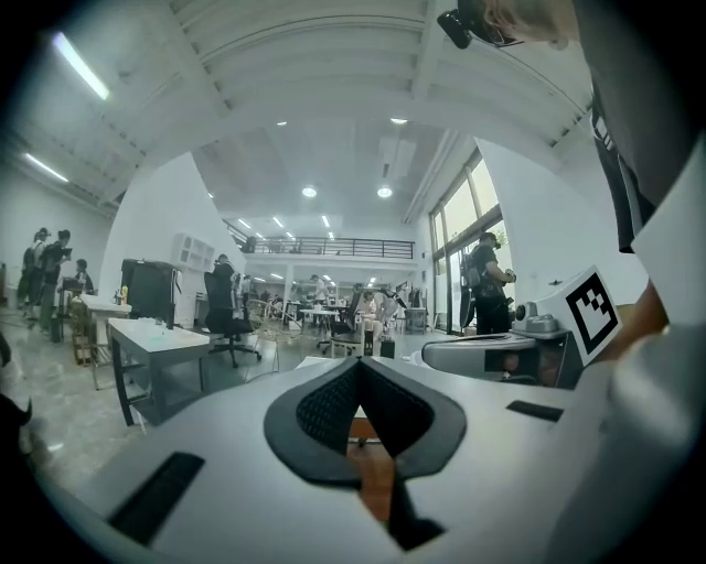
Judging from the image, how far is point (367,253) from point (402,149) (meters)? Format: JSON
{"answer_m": 3.81}
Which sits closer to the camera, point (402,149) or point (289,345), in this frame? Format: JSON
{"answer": "point (289,345)"}
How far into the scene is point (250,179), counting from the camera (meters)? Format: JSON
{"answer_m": 5.29}
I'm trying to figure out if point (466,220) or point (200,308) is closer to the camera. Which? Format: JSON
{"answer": "point (200,308)"}
